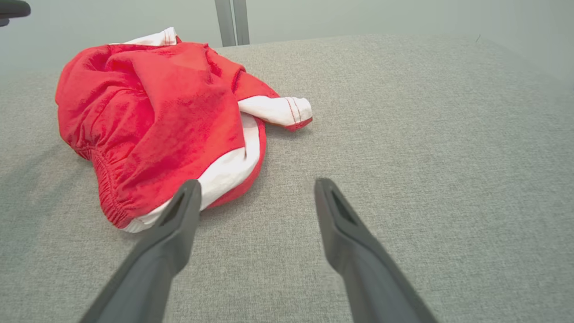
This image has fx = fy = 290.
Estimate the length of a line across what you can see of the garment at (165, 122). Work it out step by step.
True size ≈ 19.4 cm
Edge pixels: (77, 151), (270, 88)
Size in the image = √((270 - 77)² + (151 - 88)²) = 203 px
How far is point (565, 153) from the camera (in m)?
0.247
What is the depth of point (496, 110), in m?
0.293
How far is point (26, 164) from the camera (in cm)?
29.2
